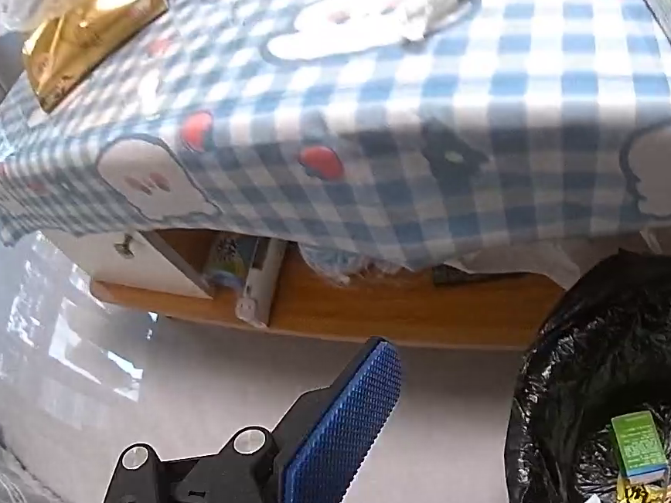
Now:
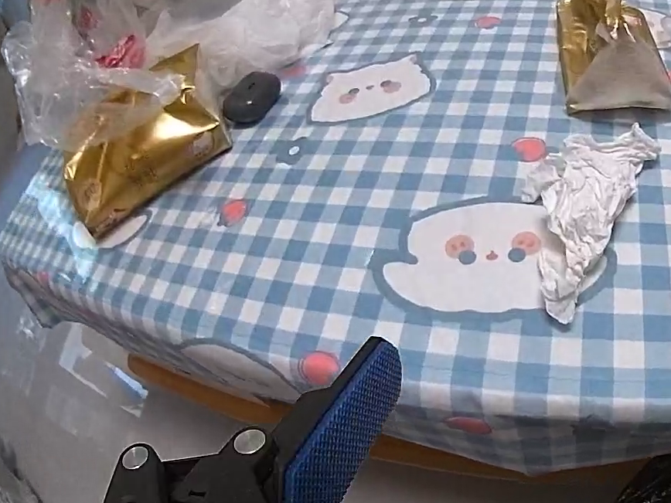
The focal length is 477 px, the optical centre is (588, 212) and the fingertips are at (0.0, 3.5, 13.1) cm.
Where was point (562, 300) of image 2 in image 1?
[412, 19]
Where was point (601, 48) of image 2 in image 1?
out of view
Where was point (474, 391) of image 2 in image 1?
[320, 109]
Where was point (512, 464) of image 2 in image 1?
[385, 243]
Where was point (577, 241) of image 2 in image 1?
out of view
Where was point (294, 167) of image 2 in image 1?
[215, 4]
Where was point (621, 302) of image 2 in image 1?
[479, 29]
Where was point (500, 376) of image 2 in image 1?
[347, 93]
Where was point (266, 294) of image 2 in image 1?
[170, 88]
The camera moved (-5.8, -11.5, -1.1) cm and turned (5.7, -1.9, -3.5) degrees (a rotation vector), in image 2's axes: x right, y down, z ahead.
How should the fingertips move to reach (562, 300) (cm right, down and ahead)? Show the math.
Same point in image 1: (412, 19)
Lens distortion: too large to triangulate
Depth ≈ 22.1 cm
Right of the camera = (x − centre x) × depth / focal length = (562 − 588) × 22.1 / 477 = -1.2 cm
Down from the camera = (y − centre y) × depth / focal length = (300 − 212) × 22.1 / 477 = 4.1 cm
From the fingertips = (right, down, depth) − fingertips = (-1.2, 4.1, 22.1) − (0.0, 3.5, 13.1) = (-1.2, 0.6, 9.0) cm
Would closing now pinch that exact spot? no
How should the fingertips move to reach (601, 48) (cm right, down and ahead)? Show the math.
Same point in image 1: out of view, so can't triangulate
Depth ≈ 29.6 cm
Right of the camera ≈ 0.8 cm
Down from the camera ≈ -10.6 cm
From the fingertips = (right, down, depth) − fingertips = (0.8, -10.6, 29.6) − (0.0, 3.5, 13.1) = (0.8, -14.1, 16.5) cm
Would closing now pinch that exact spot? no
